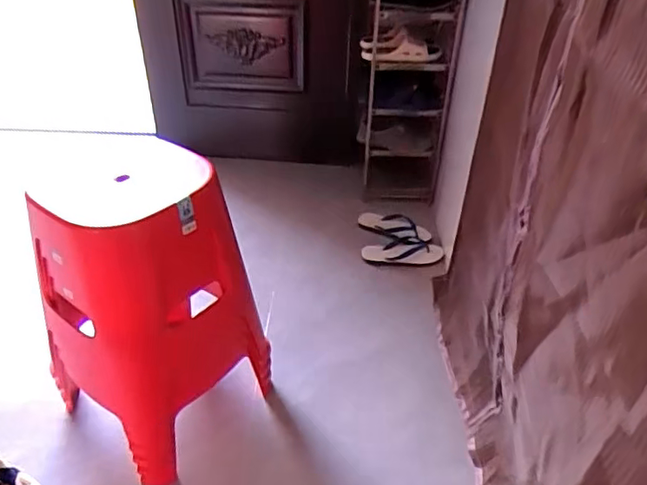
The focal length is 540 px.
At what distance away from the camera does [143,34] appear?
1966mm

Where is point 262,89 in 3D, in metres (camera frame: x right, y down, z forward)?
(-0.227, -0.570, 2.016)

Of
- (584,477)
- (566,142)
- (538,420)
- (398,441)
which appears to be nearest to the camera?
(584,477)

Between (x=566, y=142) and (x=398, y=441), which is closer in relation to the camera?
(x=566, y=142)

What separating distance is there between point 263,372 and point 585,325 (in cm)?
76.5

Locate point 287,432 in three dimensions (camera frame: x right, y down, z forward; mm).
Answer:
(-83, 430, 1220)

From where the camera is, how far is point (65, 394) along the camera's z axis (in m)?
1.193

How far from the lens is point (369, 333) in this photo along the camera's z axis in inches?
55.35

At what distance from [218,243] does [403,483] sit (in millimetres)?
634

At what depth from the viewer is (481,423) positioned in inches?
46.03

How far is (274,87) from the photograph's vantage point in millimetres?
1991

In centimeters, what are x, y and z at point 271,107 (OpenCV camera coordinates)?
(-19.9, -51.6, 206.1)

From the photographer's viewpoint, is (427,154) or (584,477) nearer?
(584,477)

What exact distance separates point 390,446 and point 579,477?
0.565 m

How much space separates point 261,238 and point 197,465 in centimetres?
87.0

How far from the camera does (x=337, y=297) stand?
172.9 centimetres

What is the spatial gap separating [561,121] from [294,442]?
2.826 feet

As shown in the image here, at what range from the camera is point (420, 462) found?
116.0 centimetres

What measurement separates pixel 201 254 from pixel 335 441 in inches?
22.25

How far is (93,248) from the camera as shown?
830mm

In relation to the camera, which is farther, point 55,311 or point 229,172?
point 229,172

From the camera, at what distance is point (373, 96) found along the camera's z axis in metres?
1.767

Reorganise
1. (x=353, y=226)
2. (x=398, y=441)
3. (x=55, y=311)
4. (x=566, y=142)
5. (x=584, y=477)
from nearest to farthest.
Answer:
(x=584, y=477)
(x=566, y=142)
(x=55, y=311)
(x=398, y=441)
(x=353, y=226)
